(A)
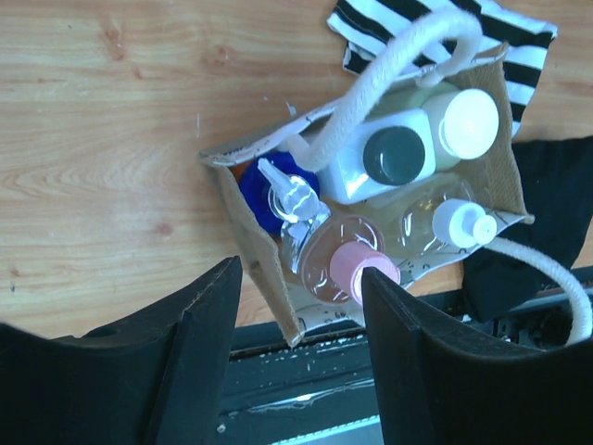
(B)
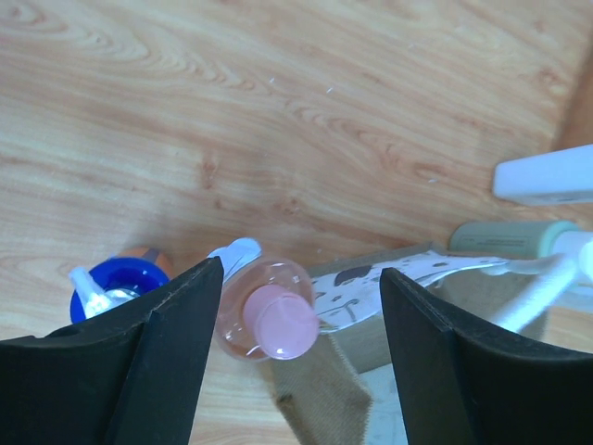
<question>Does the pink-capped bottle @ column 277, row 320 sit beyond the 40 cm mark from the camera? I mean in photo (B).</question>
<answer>No.</answer>
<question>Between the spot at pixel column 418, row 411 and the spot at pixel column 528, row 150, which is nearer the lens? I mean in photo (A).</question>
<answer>The spot at pixel column 418, row 411, it seems.</answer>
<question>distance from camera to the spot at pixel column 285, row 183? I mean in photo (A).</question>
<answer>Somewhere near 19.2 cm.</answer>
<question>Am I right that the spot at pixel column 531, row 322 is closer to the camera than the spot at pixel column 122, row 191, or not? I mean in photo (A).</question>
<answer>No.</answer>
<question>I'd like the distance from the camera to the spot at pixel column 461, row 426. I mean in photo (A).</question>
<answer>6.1 cm from the camera.</answer>
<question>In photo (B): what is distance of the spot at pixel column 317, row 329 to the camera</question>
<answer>I'd estimate 16.9 cm.</answer>
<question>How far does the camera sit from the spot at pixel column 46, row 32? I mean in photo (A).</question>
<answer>Maybe 29.4 cm.</answer>
